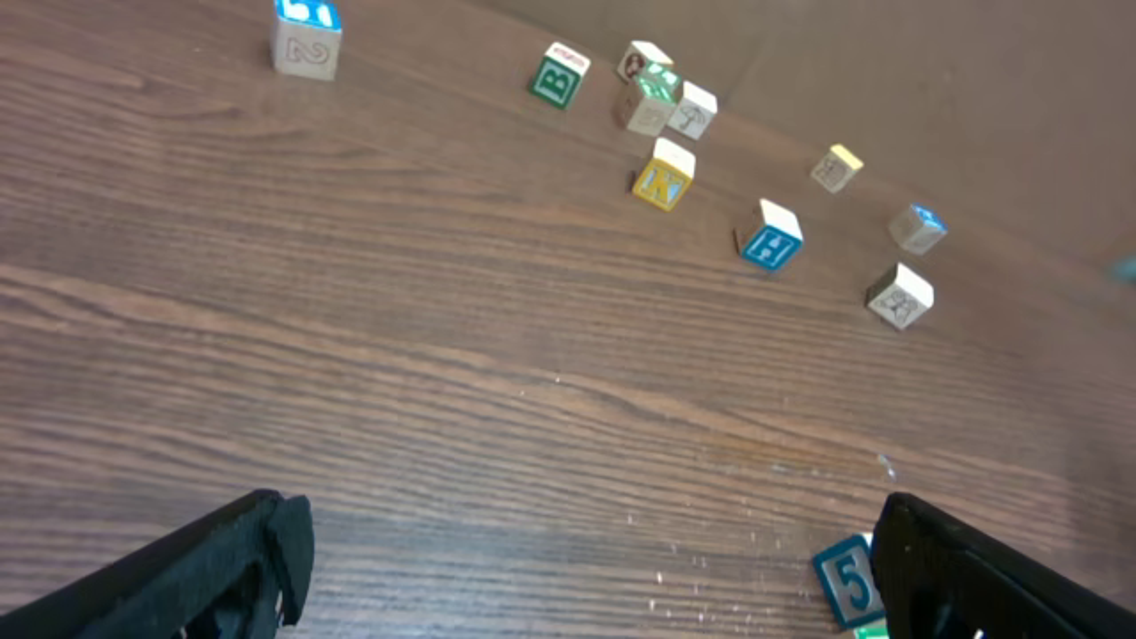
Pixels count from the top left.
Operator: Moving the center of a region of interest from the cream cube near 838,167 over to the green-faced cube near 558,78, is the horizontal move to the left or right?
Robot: Left
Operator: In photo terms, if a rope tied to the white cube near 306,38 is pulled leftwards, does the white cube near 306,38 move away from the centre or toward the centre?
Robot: Away from the centre
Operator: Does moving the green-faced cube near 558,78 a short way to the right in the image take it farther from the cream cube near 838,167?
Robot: No
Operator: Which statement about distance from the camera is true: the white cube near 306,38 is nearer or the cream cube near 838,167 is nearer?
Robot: The white cube is nearer
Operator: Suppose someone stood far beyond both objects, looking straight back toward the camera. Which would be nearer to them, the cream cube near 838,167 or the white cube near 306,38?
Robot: The cream cube
